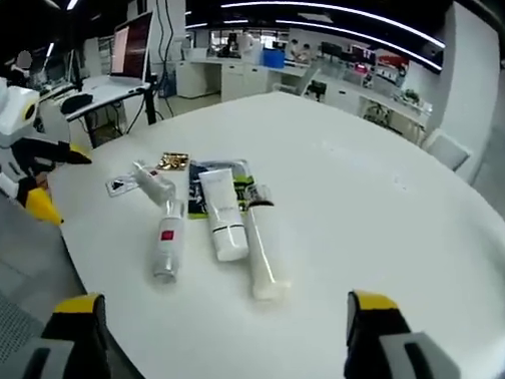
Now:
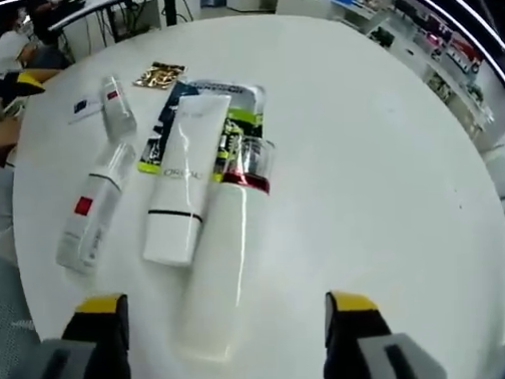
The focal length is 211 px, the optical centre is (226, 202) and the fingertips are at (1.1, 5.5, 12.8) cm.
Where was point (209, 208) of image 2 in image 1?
[248, 221]
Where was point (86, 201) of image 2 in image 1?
[168, 232]
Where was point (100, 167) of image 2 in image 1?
[169, 215]
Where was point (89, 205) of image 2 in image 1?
[172, 234]
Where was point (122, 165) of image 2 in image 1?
[181, 213]
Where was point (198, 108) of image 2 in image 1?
[215, 177]
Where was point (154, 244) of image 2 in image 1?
[226, 244]
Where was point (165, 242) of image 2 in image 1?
[233, 241]
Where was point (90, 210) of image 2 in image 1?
[174, 236]
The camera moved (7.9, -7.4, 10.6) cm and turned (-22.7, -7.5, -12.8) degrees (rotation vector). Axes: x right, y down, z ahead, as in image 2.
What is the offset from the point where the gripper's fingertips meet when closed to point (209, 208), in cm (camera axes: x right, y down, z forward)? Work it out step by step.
In image 1: (248, 221)
Lens distortion: small
With the camera's turn undone = (248, 221) rotated by (22.7, 7.5, 12.8) degrees = (283, 143)
Shift in x = 283 − 209 = 74 px
Pixels from centre = 283 − 226 = 57 px
Depth = (focal length × move right − pixels from centre × move ahead) ÷ shift = (211 × 7.9 − 57 × 10.6) ÷ 74 = (1666.9 − 604.2) ÷ 74 = 1062.7 ÷ 74 = 14.4 cm
Right of the camera = (x − centre x) × depth ÷ focal length = (209 − 226) × 14.4 ÷ 211 = -1.2 cm
Down from the camera = (y − centre y) × depth ÷ focal length = (208 − 202) × 14.4 ÷ 211 = 0.4 cm
Offset = (right, down, depth) − fingertips = (-1.2, 0.4, 14.4) − (1.1, 5.5, 12.8) = (-2.3, -5.1, 1.6) cm
Between the fingers? no
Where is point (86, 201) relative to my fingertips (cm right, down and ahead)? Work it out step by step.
In image 1: (168, 232)
Lens distortion: too large to triangulate
Depth ≈ 14.3 cm
Right of the camera ≈ -11.2 cm
Down from the camera ≈ -0.1 cm
Offset = (right, down, depth) − fingertips = (-11.2, -0.1, 14.3) − (1.1, 5.5, 12.8) = (-12.3, -5.6, 1.5) cm
Between the fingers? no
